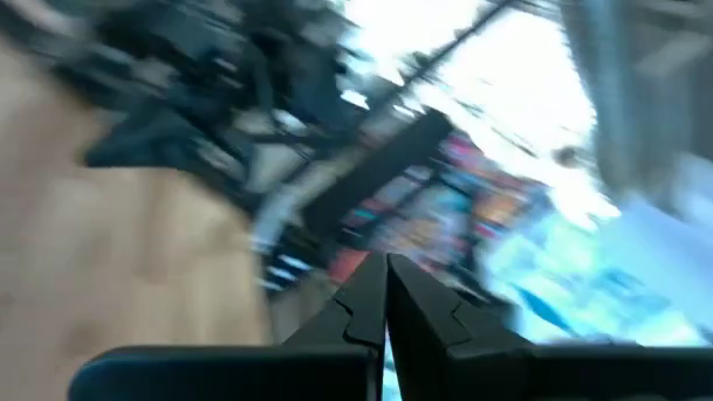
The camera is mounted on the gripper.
Let me know the depth of point (137, 192). In feet, please. Number only. -> 1.7
Let me know the depth of point (590, 181). In feet, please. Number only. -> 9.2
Let me know the depth of point (635, 32). In feet, please. Number only. -> 7.7
